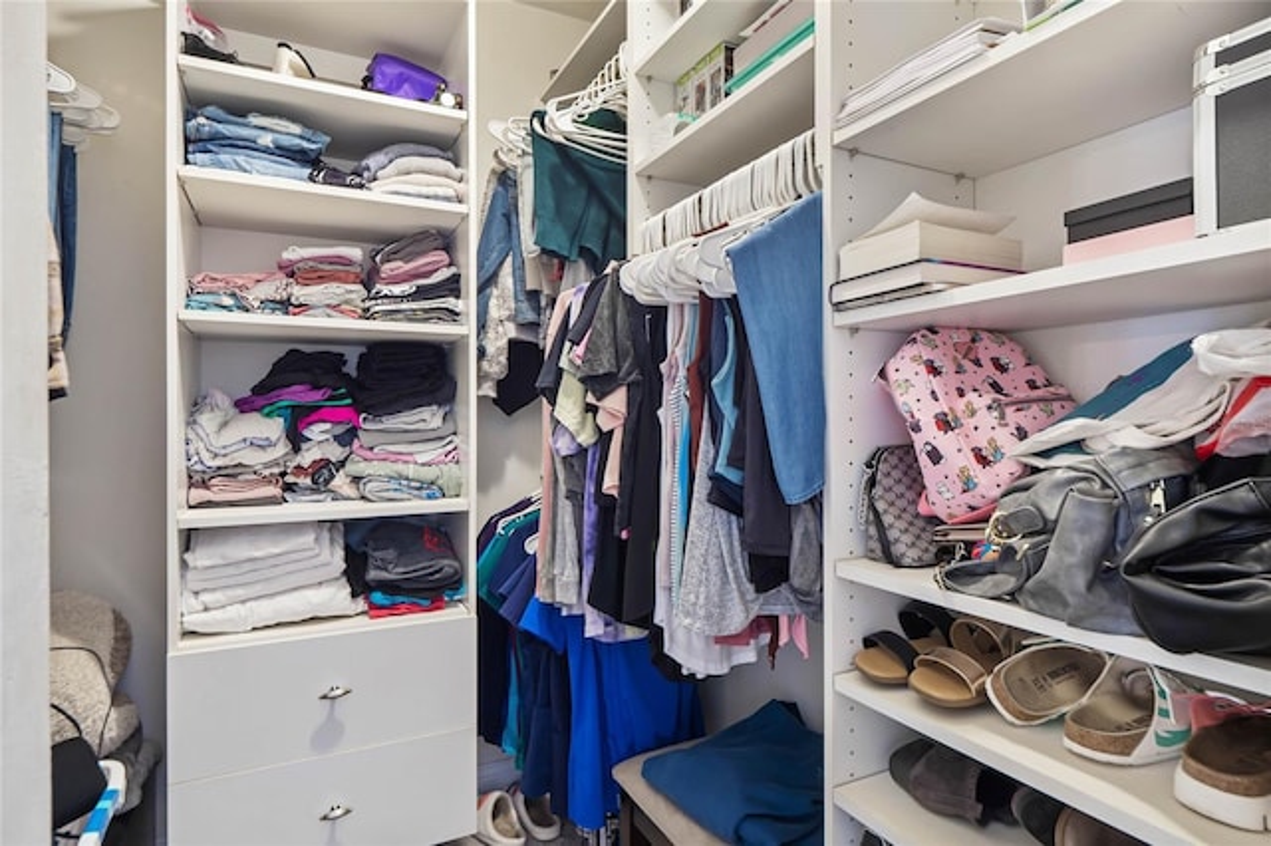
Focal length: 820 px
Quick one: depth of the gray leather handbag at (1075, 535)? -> 36.6in
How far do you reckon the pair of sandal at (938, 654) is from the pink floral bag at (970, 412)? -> 13.7in
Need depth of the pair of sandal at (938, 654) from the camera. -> 45.9in
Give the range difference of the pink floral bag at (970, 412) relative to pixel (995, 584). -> 6.0in
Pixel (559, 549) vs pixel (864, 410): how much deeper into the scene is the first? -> 16.4in
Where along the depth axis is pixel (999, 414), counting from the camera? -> 46.1in
